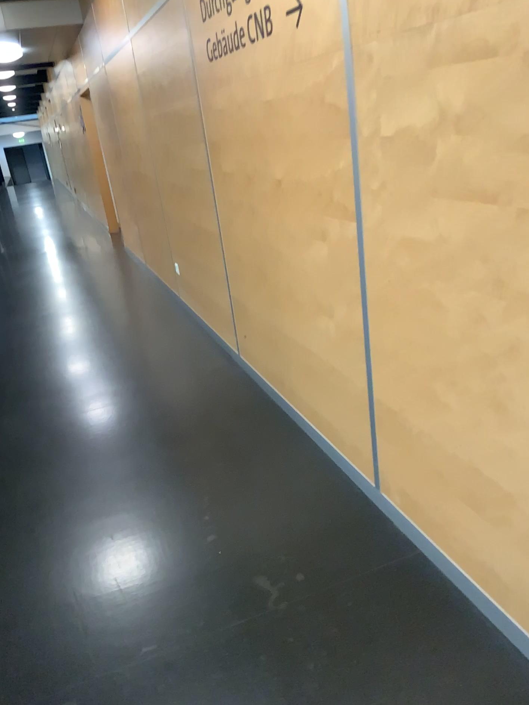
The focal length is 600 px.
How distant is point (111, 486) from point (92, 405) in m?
0.92

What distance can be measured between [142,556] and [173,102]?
107 inches

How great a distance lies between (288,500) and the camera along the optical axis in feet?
7.74

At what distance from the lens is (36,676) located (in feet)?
5.65

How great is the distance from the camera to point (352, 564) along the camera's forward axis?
1983 millimetres

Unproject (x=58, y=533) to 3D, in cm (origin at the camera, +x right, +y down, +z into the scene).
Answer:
(-80, 71, 233)

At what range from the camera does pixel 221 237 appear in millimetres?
3376

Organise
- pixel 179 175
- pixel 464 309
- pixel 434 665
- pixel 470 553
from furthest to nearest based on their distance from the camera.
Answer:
1. pixel 179 175
2. pixel 470 553
3. pixel 434 665
4. pixel 464 309

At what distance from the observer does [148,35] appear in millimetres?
3916

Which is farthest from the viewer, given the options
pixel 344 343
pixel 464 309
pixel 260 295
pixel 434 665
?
pixel 260 295

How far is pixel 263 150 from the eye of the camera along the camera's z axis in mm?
2457

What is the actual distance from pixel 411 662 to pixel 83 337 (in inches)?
140

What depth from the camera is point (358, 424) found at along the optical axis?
2256mm

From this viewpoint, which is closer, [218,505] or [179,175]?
[218,505]

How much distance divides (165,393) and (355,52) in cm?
225

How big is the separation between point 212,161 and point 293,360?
3.97ft

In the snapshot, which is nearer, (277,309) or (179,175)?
(277,309)

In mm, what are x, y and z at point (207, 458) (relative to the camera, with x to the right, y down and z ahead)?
(-263, 485, 2733)

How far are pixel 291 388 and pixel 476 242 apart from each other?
1.64 metres

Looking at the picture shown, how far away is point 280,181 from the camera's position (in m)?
2.37

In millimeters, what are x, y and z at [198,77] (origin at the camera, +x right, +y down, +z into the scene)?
(-337, -1411, 3042)

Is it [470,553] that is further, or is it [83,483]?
[83,483]

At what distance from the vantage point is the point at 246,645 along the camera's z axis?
68.1 inches
